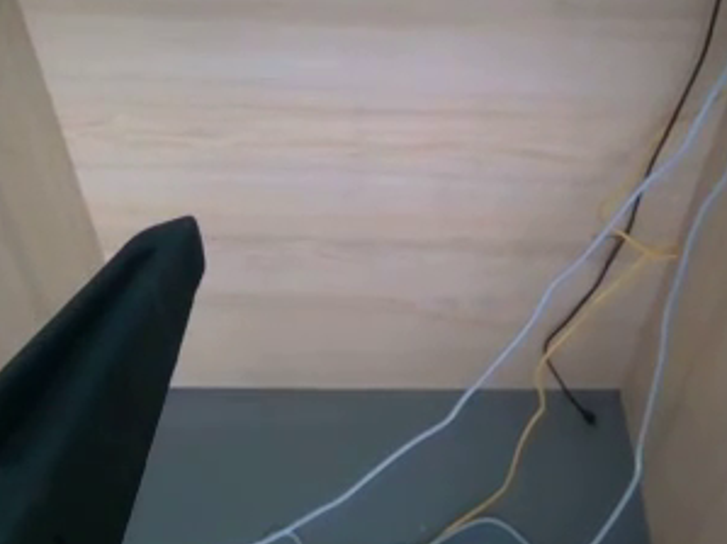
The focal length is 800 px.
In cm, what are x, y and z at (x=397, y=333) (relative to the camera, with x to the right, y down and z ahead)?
(5.4, 9.2, 118.4)

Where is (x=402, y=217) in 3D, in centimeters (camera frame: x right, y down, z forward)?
(5.2, -6.4, 102.8)

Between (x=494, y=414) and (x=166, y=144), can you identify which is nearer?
(x=166, y=144)

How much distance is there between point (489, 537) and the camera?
1.12 m

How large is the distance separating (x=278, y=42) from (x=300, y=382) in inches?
22.45

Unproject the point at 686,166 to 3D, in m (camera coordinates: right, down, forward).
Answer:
(0.382, -0.122, 0.940)

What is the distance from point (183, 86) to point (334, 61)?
6.46 inches

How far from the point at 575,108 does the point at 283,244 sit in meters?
0.40

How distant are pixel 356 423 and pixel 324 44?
1.939 feet

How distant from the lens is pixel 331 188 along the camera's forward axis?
1001 mm

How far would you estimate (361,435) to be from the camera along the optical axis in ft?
4.01

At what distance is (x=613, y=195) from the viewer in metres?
0.99

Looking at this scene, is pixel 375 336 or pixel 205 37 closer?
pixel 205 37

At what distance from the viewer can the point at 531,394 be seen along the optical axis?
125.1 centimetres

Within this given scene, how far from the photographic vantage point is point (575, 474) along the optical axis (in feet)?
3.83

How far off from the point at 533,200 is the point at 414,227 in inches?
6.00

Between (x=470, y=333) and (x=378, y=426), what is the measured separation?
0.20 m

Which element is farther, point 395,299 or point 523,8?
point 395,299

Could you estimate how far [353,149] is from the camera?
960mm

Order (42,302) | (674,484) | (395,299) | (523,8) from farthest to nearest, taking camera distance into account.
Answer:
(395,299) > (674,484) > (42,302) > (523,8)

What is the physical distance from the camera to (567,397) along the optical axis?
1.25 meters

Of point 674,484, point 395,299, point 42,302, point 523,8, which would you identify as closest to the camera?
point 523,8

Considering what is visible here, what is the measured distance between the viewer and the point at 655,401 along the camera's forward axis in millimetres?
1100
